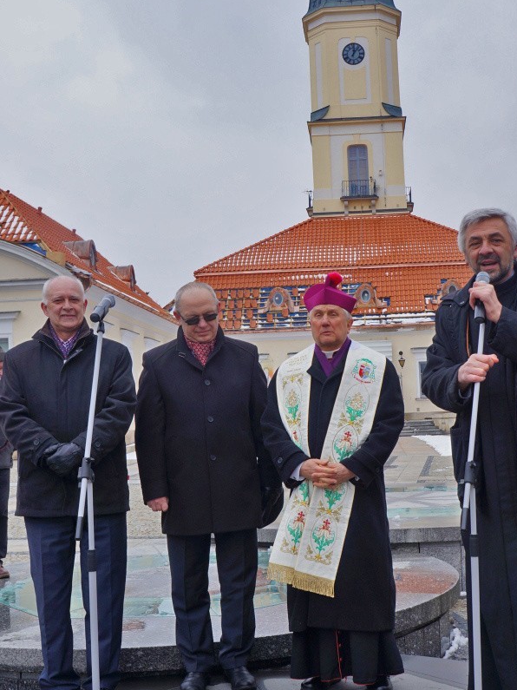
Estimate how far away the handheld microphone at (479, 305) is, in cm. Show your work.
Edge pixels: (484, 271), (479, 325)
Real size across the view: about 19.5 cm
Apparent size = sqrt((484 - 479)^2 + (325 - 271)^2) = 54 px
Focal length: about 870 px
Distance = focal length * real size / apparent size = 870 * 19.5 / 54 = 314.2 cm
